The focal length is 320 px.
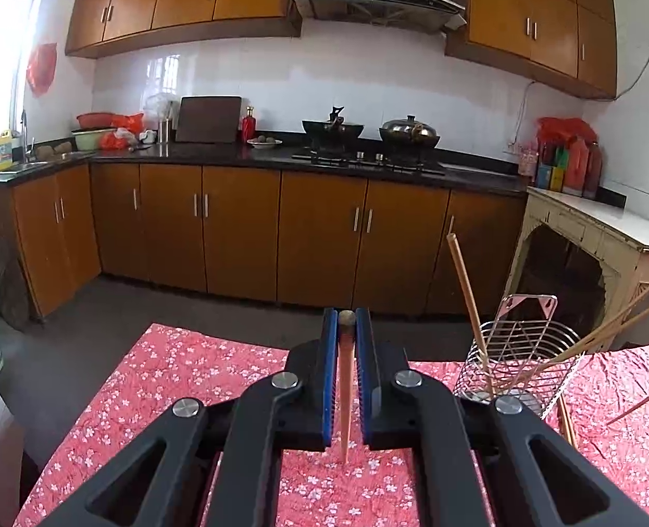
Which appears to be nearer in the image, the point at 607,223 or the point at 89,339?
the point at 607,223

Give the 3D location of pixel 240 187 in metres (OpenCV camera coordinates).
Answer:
(-0.372, -0.328, 1.361)

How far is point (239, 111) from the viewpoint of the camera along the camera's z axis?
1.684 meters

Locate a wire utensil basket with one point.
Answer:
(521, 356)

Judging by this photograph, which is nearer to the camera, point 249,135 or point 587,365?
point 587,365

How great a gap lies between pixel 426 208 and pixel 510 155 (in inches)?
36.85

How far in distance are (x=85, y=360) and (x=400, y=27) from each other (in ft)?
7.552

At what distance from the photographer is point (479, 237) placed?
54.67 inches

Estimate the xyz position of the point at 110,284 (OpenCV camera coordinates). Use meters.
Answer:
(-1.250, 0.145, 1.572)

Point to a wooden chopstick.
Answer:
(346,398)

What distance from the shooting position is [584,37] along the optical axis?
1.025 m

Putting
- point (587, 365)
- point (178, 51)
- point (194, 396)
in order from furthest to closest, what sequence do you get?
1. point (178, 51)
2. point (587, 365)
3. point (194, 396)

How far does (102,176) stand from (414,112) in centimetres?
180.0

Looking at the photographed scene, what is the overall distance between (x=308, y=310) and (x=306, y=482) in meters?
1.364

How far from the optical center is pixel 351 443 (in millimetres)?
318

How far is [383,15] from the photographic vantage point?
1.296 metres

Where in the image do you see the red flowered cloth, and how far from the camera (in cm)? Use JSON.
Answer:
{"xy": [182, 383], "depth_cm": 36.7}

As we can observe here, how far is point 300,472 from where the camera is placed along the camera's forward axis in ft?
0.915

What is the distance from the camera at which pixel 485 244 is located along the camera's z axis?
1.403m

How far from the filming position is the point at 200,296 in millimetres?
1643
